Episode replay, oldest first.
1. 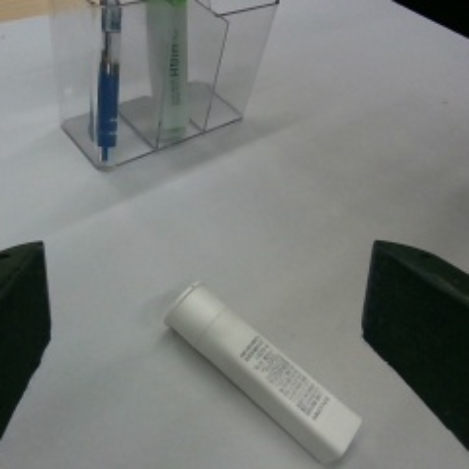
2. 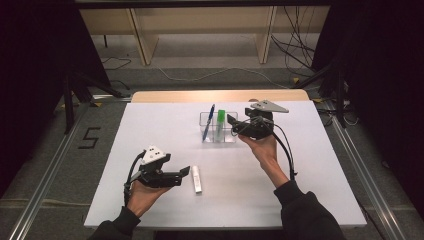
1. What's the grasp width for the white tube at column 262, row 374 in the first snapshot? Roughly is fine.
approx. 1 inch
